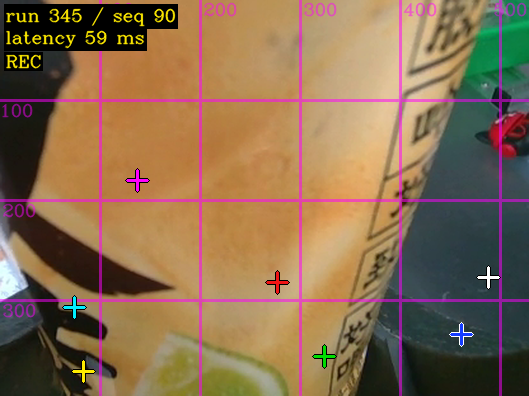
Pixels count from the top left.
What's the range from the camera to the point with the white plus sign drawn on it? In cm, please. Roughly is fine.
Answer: 56 centimetres
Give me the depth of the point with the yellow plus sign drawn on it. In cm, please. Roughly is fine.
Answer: 7 centimetres
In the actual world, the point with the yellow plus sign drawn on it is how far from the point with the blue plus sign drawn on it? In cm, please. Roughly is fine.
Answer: 6 centimetres
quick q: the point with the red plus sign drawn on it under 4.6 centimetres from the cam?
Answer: no
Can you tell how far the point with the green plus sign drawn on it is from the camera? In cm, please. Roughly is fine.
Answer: 7 centimetres
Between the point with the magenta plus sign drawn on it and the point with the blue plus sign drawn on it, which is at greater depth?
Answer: the point with the blue plus sign drawn on it
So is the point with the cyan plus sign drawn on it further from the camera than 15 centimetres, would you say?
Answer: no
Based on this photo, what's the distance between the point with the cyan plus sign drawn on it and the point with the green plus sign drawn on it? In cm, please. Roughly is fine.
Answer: 4 centimetres
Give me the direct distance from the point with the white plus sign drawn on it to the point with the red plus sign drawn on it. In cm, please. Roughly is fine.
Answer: 56 centimetres
